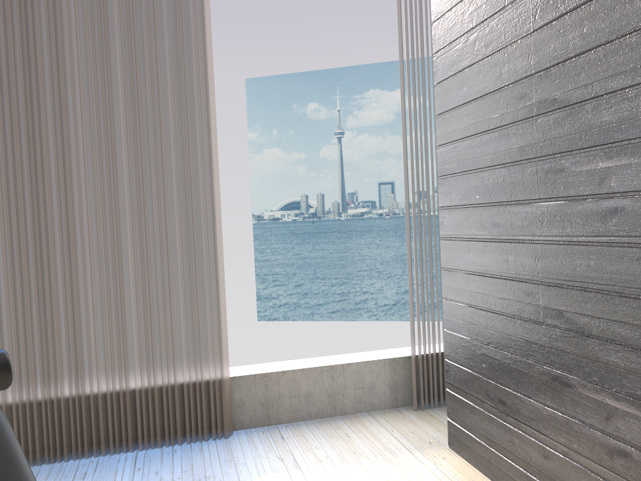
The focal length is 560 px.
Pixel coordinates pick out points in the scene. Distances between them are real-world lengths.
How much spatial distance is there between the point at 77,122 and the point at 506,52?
1743 mm

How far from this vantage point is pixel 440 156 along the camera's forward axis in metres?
2.28

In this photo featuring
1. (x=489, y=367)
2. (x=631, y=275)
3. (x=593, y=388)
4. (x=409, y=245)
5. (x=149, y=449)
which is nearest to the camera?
(x=631, y=275)

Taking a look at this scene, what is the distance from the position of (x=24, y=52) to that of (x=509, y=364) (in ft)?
7.46

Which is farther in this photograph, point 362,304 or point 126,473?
point 362,304

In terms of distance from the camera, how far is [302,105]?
32.6 metres

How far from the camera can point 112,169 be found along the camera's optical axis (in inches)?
94.9

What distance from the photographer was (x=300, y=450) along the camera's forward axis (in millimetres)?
2385

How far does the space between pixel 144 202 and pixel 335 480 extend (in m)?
1.40

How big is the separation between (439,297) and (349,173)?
28.5 feet

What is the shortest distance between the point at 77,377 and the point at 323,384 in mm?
1128

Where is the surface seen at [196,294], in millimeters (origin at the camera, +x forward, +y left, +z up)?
(2541, 569, -245)

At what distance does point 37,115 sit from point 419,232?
5.95 ft

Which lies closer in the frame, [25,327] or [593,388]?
[593,388]

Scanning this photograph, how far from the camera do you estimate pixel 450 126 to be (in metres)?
2.18

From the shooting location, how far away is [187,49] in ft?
8.17

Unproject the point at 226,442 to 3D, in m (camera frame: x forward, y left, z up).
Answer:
(2.51, 0.42, -0.91)

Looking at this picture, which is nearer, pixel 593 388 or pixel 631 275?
pixel 631 275

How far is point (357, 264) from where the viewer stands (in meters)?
32.2

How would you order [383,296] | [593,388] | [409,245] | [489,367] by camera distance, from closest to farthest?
[593,388] < [489,367] < [409,245] < [383,296]

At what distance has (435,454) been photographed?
2283mm

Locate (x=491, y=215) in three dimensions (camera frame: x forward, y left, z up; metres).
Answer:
(1.94, -0.60, 0.09)

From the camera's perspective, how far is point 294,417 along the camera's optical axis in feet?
8.93
